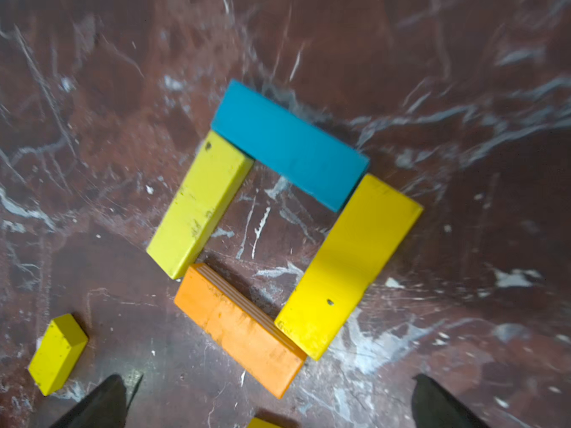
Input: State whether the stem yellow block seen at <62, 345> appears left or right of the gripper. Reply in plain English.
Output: To line up with the stem yellow block seen at <62, 345>, the gripper must shift left.
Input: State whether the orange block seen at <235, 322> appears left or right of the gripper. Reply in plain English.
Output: To line up with the orange block seen at <235, 322>, the gripper must shift left.
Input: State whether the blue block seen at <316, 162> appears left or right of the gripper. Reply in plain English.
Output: To line up with the blue block seen at <316, 162>, the gripper must shift right.
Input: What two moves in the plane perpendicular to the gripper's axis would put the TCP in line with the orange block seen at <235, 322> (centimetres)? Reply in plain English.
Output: In the gripper's own frame, pointing the fingers straight at the orange block seen at <235, 322> calls for a shift of 2.0cm to the left and 3.7cm down.
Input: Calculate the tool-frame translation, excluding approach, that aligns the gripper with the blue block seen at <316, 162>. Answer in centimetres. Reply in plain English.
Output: Aligning the claw with the blue block seen at <316, 162> in the gripper's frame takes 2.5cm to the right and 4.9cm up.
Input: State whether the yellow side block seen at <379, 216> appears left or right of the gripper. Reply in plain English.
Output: To line up with the yellow side block seen at <379, 216>, the gripper must shift right.
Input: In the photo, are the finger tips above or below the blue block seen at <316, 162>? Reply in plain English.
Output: The finger tips appear below the blue block seen at <316, 162> in the photo.
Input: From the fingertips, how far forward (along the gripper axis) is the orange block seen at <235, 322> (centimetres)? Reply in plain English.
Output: For the fingertips to be even with the orange block seen at <235, 322>, the arm must advance 6.6cm.
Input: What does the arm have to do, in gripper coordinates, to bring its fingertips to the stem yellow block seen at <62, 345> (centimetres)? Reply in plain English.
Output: In gripper coordinates, the offset from the fingertips to the stem yellow block seen at <62, 345> is 16.7cm to the left, 9.7cm down and 10.3cm forward.
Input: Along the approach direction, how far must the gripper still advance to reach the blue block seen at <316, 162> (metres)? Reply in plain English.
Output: The remaining forward travel before the fingers are even with the blue block seen at <316, 162> is 0.084m.
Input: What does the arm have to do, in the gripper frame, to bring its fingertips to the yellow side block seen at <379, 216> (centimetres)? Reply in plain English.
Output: The hand-frame displacement from the fingertips to the yellow side block seen at <379, 216> is 5.3cm to the right, 3.0cm up and 6.3cm forward.
